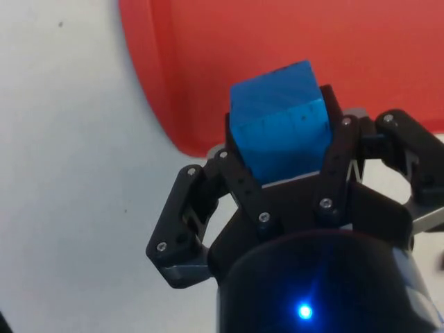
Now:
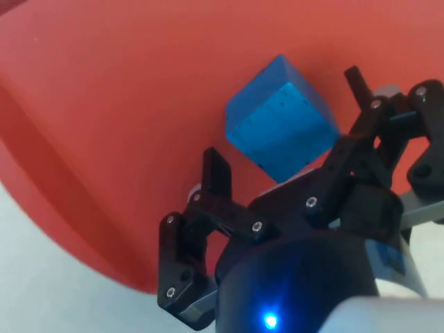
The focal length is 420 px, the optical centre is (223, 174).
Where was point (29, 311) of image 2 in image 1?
[44, 147]
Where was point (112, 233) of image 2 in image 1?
[179, 78]
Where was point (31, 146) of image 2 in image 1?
out of view
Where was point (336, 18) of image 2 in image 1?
out of view
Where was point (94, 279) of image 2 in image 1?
[131, 128]
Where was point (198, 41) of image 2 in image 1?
out of view
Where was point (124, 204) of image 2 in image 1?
[202, 51]
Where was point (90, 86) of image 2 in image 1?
out of view
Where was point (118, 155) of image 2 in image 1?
out of view
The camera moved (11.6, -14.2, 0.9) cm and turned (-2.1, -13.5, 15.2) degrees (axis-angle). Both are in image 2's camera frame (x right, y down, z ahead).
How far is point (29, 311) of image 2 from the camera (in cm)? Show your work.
Match in image 1: (44, 147)
Lens distortion: small
Corrected for the turn = (44, 147) rotated by (2.1, 13.5, -15.2) degrees = (148, 166)
Parallax in y = 166 − 311 = -145 px
Pixels from centre = 166 − 174 = -8 px
Depth = (focal length × move down − pixels from centre × move ahead) ÷ parallax = (420 × (-14.2) − (-8) × 0.9) ÷ (-145) = (-5964 − (-7.2)) ÷ (-145) = -5956.8 ÷ (-145) = 41.1 cm
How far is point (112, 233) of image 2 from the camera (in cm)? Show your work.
Match in image 1: (179, 78)
Lens distortion: small
Corrected for the turn = (179, 78) rotated by (2.1, 13.5, -15.2) degrees = (251, 64)
Parallax in y = 64 − 233 = -169 px
Pixels from centre = 64 − 174 = -110 px
Depth = (focal length × move down − pixels from centre × move ahead) ÷ parallax = (420 × (-14.2) − (-110) × 0.9) ÷ (-169) = (-5964 − (-99)) ÷ (-169) = -5865 ÷ (-169) = 34.7 cm
